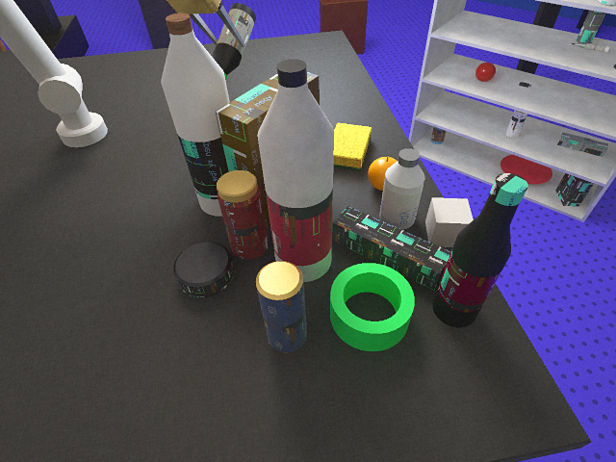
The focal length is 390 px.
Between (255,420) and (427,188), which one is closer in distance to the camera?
(255,420)

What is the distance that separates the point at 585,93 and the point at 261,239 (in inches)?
65.94

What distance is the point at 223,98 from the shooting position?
1.841 ft

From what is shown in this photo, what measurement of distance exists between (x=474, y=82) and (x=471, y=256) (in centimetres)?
153.2

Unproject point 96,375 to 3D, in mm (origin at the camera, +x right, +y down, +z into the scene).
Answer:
(-271, 186, 505)

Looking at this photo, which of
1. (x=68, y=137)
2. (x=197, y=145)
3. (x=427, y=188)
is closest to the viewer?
(x=197, y=145)

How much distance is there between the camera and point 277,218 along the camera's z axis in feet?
1.669

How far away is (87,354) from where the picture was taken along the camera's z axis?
0.525 meters

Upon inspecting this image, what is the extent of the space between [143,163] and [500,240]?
26.85 inches

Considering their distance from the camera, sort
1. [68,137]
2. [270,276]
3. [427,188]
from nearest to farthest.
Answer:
[270,276] < [427,188] < [68,137]

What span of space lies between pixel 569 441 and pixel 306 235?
1.243 feet

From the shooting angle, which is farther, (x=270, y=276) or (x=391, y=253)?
(x=391, y=253)

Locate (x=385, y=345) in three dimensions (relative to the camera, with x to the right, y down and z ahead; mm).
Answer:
(100, 147, 506)

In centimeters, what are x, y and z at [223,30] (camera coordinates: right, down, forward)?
(-17.8, -42.5, 83.4)

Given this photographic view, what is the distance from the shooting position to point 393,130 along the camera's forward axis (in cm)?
85.9

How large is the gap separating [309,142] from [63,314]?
44.0 centimetres

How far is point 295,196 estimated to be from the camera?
46.7cm

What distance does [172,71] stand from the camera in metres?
0.519

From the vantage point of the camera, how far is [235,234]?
1.897 feet

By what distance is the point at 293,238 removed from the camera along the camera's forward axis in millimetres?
522

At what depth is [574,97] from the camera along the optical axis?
1.594 metres

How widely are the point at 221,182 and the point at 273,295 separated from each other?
199mm

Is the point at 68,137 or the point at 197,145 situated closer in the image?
the point at 197,145
